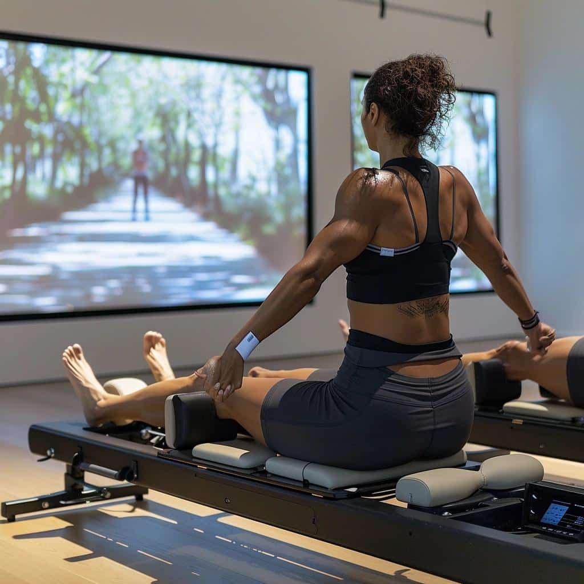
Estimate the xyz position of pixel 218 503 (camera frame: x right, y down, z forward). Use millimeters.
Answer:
(-174, 497, 2197)

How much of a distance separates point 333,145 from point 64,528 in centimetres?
472

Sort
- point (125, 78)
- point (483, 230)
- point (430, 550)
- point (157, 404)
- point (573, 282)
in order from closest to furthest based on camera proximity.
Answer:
point (430, 550), point (483, 230), point (157, 404), point (125, 78), point (573, 282)

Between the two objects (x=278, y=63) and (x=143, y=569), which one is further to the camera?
(x=278, y=63)

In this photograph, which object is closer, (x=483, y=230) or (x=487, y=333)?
(x=483, y=230)

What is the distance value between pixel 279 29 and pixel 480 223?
479 centimetres

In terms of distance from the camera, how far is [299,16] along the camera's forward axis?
673cm

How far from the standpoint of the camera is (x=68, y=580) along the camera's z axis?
2.22 m

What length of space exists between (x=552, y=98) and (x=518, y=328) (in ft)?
6.50

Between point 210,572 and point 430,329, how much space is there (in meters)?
0.84

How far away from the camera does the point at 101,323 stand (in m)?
5.84

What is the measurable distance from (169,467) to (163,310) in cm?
384

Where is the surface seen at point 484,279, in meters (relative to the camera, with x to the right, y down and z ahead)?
(1.65, -0.11, 8.00)

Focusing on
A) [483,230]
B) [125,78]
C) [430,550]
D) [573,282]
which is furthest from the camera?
[573,282]

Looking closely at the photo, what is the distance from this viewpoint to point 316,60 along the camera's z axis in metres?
6.84

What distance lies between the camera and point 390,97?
6.48ft

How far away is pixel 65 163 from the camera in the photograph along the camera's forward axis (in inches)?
223

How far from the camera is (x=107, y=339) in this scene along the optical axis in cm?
588

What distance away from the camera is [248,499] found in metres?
2.11

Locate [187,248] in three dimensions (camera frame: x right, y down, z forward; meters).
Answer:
(-0.69, -0.29, 6.20)

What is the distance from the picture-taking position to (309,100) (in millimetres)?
6832

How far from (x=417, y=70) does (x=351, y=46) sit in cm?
524

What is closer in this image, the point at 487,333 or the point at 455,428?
the point at 455,428
